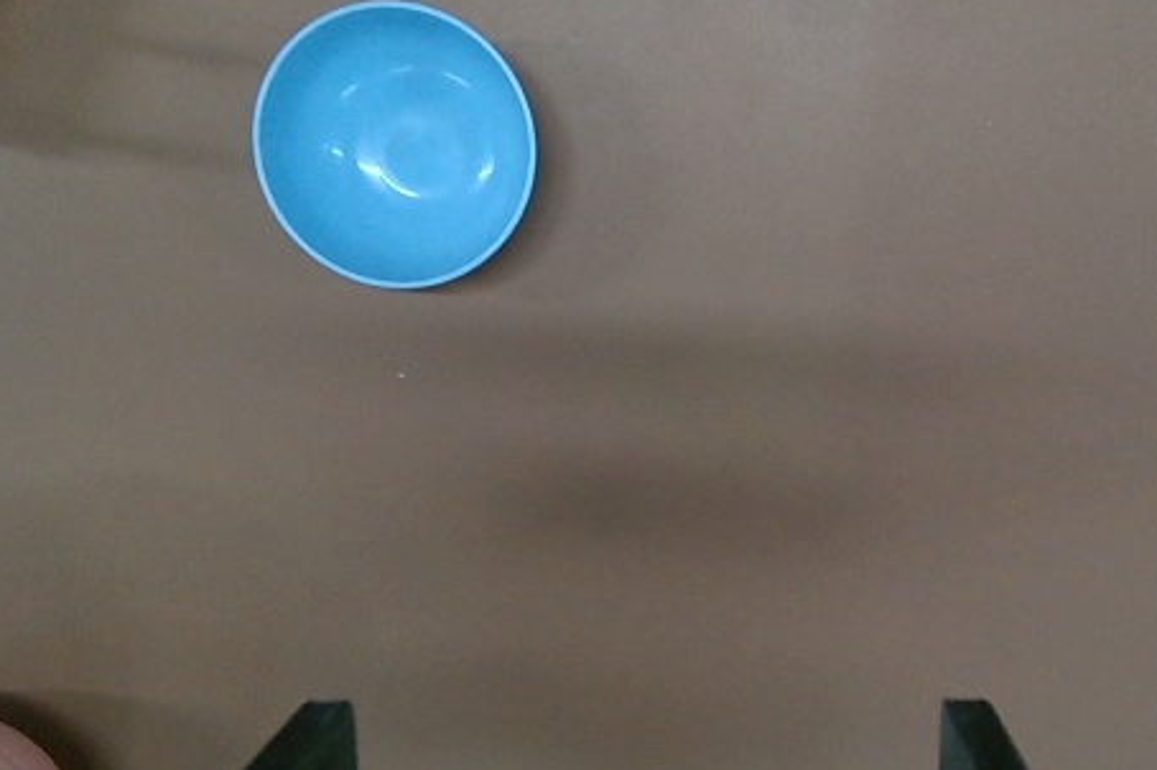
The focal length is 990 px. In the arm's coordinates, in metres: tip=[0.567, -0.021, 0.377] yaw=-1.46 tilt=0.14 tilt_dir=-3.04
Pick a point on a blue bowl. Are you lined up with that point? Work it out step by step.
Blue bowl: pixel (391, 118)
Going straight down, the gripper lands at: (695, 304)
Offset right in the image ~ -0.153 m
Offset up in the image ~ 0.102 m
Image right, in the arm's axes = (cos(yaw), sin(yaw)) = (cos(-1.46), sin(-1.46)) = (0.111, -0.994)
Image up, in the arm's axes = (-sin(yaw), cos(yaw)) = (0.994, 0.111)
Move = offset right * image right + offset up * image up = -0.153 * (0.111, -0.994) + 0.102 * (0.994, 0.111) = (0.084, 0.163) m
New position = tip + move = (0.567, -0.021) + (0.084, 0.163) = (0.651, 0.142) m
Distance to move = sqrt(0.084**2 + 0.163**2) = 0.183 m
Lined up (within 0.02 m)? 0.183 >= 0.02, so no
